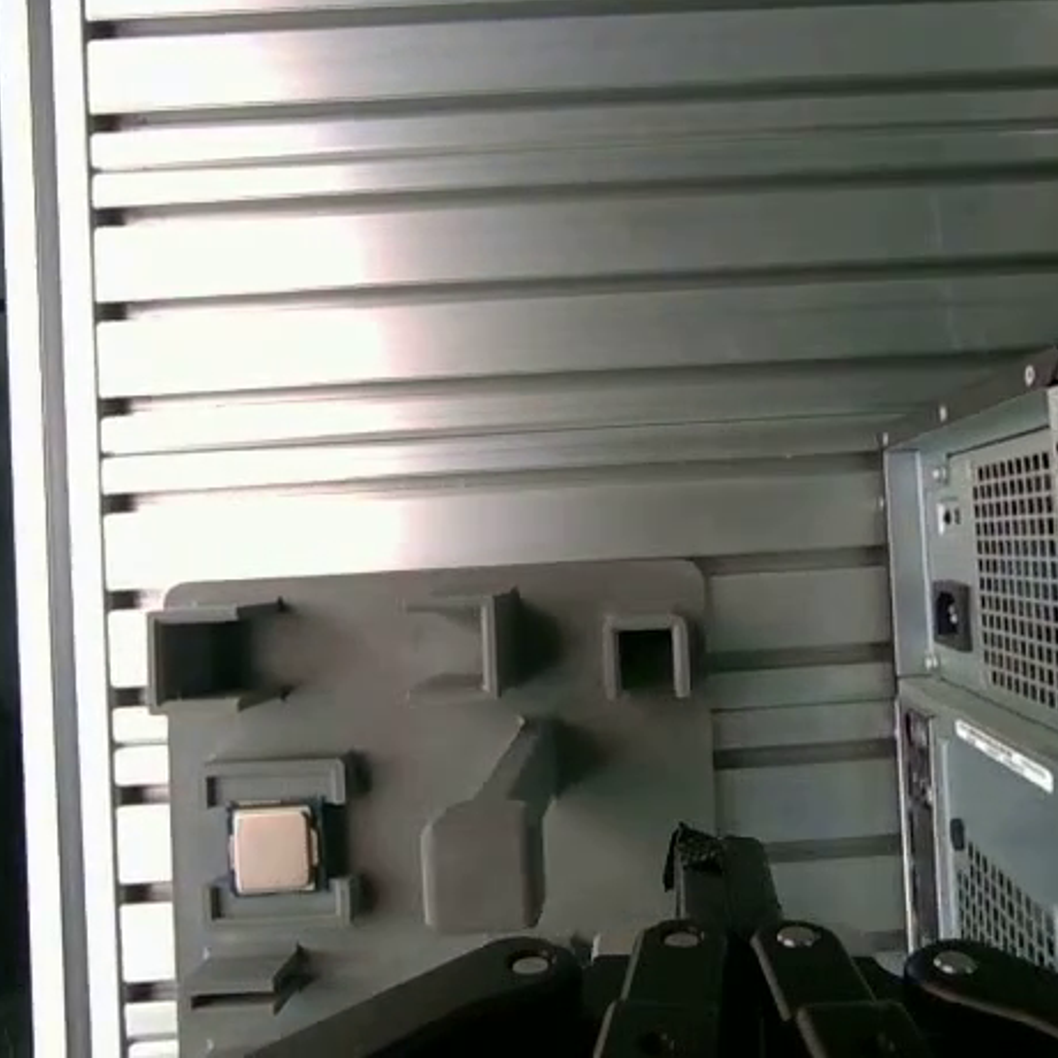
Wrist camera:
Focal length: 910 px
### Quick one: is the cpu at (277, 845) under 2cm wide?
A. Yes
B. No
B. No

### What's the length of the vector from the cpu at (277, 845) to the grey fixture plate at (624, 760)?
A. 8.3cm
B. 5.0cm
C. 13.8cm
C. 13.8cm

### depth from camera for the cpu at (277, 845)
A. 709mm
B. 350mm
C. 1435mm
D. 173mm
B. 350mm

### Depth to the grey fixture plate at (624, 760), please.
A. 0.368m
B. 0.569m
A. 0.368m

